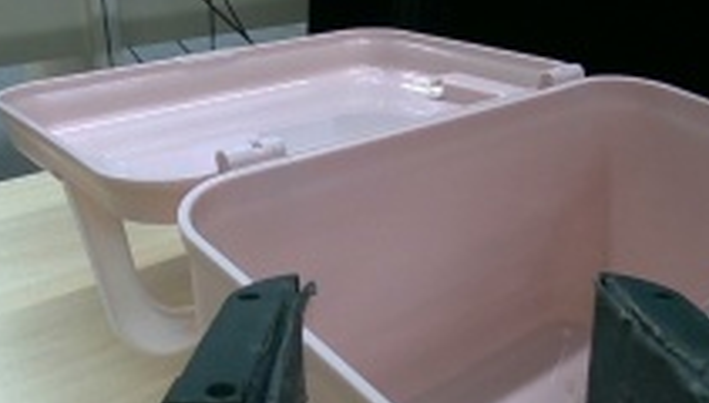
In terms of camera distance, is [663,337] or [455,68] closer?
[663,337]

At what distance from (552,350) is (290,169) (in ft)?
0.59

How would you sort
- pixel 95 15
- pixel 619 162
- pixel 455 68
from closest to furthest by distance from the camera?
pixel 619 162 < pixel 455 68 < pixel 95 15

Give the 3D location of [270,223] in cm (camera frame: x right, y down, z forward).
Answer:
(-2.5, 0.7, 21.9)

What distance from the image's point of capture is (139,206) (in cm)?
23.0

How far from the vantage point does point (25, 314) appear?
344 mm

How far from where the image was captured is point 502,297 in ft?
1.03

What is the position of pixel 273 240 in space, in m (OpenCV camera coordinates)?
(-0.024, 0.012, 0.221)

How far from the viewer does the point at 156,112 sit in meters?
0.35

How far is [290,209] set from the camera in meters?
0.22

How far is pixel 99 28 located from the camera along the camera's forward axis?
1.56 meters

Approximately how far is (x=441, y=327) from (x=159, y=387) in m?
0.12

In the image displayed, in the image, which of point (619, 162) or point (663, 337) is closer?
point (663, 337)

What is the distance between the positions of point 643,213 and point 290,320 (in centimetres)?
26.0

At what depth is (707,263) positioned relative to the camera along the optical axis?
296 mm

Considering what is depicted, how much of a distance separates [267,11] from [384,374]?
154.7cm

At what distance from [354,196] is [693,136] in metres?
0.15

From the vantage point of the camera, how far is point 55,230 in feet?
1.34

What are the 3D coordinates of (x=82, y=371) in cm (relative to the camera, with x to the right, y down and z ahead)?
(-11.7, 7.3, 31.3)

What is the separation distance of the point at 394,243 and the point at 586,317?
150 mm

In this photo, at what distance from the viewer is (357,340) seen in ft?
0.87

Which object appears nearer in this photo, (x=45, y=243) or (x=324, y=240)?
(x=324, y=240)

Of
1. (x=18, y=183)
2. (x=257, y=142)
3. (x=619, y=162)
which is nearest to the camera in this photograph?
(x=257, y=142)
